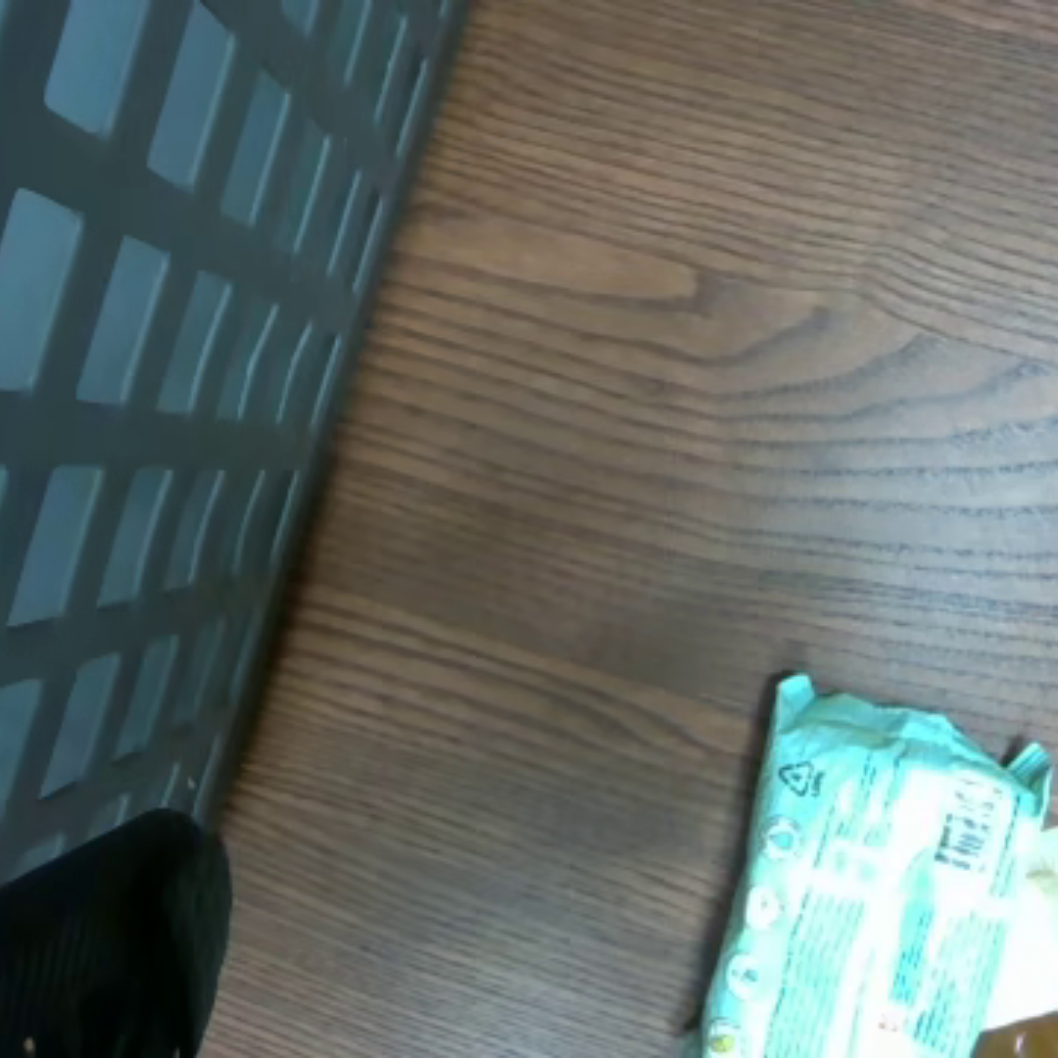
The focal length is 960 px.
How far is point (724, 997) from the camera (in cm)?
25.9
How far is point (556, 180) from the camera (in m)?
0.283
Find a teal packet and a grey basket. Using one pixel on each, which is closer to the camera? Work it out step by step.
Teal packet: at (894, 824), depth ≈ 25.7 cm
Grey basket: at (66, 192), depth ≈ 13.0 cm
Depths: 13.0 < 25.7
Closer to the camera: grey basket
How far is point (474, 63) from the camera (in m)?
0.285
